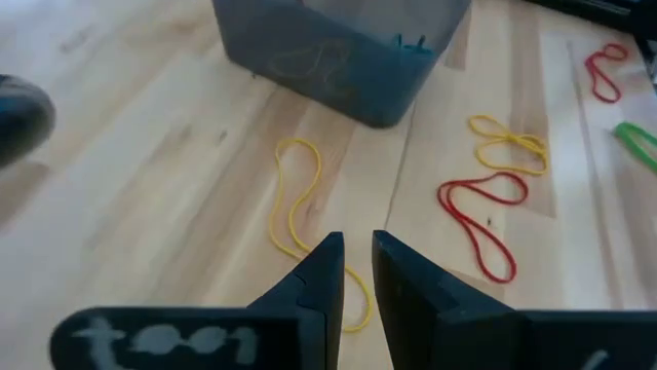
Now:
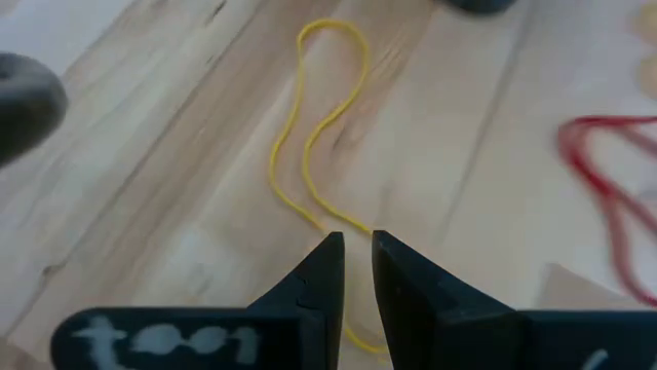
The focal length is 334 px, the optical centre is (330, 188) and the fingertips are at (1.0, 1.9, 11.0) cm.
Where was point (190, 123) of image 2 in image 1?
[215, 207]
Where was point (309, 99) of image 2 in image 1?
[287, 187]
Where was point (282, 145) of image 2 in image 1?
[275, 215]
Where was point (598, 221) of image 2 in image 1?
[465, 239]
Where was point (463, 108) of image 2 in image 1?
[380, 183]
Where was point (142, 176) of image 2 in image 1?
[190, 241]
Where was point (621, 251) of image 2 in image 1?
[479, 254]
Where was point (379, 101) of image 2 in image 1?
[330, 184]
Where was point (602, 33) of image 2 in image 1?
[452, 133]
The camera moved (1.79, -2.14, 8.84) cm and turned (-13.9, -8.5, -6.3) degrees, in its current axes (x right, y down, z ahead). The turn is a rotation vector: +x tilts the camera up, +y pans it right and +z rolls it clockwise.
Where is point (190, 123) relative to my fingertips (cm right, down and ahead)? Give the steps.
Same point in image 1: (215, 207)
Lens distortion: small
With the camera's turn undone = (215, 207) rotated by (13.9, 8.5, 6.3) degrees = (270, 116)
Shift in x = 270 − 190 = 80 px
Pixels from centre = 270 − 330 = -60 px
Depth = (focal length × move right − pixels from centre × move ahead) ÷ shift = (334 × 1.79 − (-60) × 8.84) ÷ 80 = (597.86 − (-530.4)) ÷ 80 = 1128.26 ÷ 80 = 14.1 cm
Right of the camera = (x − centre x) × depth ÷ focal length = (190 − 330) × 14.1 ÷ 334 = -5.9 cm
Down from the camera = (y − centre y) × depth ÷ focal length = (123 − 188) × 14.1 ÷ 334 = -2.7 cm
Offset = (right, down, depth) − fingertips = (-5.9, -2.7, 14.1) − (1.0, 1.9, 11.0) = (-6.9, -4.6, 3.1) cm
Between the fingers? no
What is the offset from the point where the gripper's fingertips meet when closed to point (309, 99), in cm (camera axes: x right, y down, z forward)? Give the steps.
Same point in image 1: (287, 187)
Lens distortion: small
With the camera's turn undone = (287, 187) rotated by (13.9, 8.5, 6.3) degrees = (341, 103)
Shift in x = 341 − 309 = 32 px
Pixels from centre = 341 − 330 = 11 px
Depth = (focal length × move right − pixels from centre × move ahead) ÷ shift = (334 × 1.79 − 11 × 8.84) ÷ 32 = (597.86 − 97.24) ÷ 32 = 500.62 ÷ 32 = 15.6 cm
Right of the camera = (x − centre x) × depth ÷ focal length = (309 − 330) × 15.6 ÷ 334 = -1.0 cm
Down from the camera = (y − centre y) × depth ÷ focal length = (99 − 188) × 15.6 ÷ 334 = -4.2 cm
Offset = (right, down, depth) − fingertips = (-1.0, -4.2, 15.6) − (1.0, 1.9, 11.0) = (-2.0, -6.1, 4.6) cm
Between the fingers? no
